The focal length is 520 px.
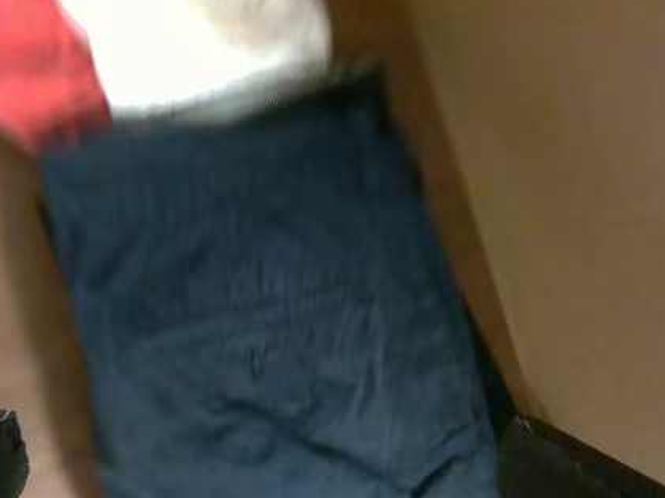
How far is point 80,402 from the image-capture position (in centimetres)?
24.1

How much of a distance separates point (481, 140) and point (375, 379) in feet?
0.697

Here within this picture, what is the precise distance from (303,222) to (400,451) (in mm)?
155

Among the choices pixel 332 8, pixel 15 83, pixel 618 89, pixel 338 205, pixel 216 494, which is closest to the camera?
pixel 15 83

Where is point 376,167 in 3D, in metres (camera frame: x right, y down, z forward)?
(0.027, -0.052, 0.333)

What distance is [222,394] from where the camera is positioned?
0.856 feet

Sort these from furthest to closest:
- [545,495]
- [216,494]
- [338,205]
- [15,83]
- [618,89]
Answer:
[618,89]
[338,205]
[216,494]
[15,83]
[545,495]

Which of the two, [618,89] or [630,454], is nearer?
[618,89]

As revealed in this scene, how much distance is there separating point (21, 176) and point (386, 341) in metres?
0.227

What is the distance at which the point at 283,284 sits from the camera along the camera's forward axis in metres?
0.285

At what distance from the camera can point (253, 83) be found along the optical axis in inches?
11.70

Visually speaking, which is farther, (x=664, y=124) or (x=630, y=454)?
(x=630, y=454)

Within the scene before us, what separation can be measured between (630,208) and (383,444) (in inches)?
8.59

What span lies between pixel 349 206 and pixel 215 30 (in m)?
0.127

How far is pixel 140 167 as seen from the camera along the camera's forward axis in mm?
247

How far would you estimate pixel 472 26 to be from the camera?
1.316 ft

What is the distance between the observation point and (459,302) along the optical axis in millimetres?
368

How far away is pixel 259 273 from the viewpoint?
0.277 metres

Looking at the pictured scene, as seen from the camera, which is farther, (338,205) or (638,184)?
(638,184)

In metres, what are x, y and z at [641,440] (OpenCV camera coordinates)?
(0.214, 0.134, 0.390)

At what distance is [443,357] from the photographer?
0.353 m

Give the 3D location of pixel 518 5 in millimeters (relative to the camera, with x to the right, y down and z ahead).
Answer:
(125, -167, 372)

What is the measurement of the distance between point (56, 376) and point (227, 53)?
0.196 m
